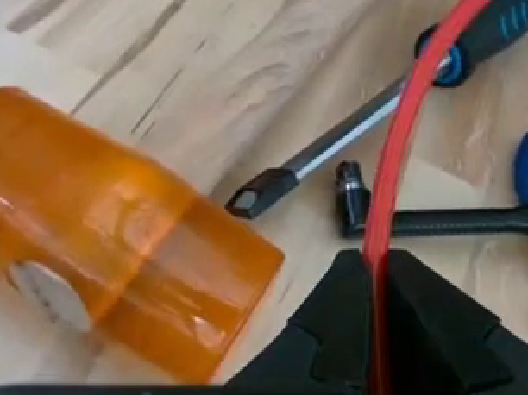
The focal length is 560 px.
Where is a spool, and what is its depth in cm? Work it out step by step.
Position in the image: (144, 268)
Edges: (40, 304), (134, 152)
Span in pixels = sqrt((134 - 40)^2 + (304 - 152)^2) = 179 px
Real span ≈ 4.8 cm
Distance = focal length * real span / span in pixels = 560 * 4.8 / 179 = 15.0 cm
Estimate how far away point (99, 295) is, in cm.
14.2
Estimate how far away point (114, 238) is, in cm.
14.6
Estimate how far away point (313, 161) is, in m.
0.22
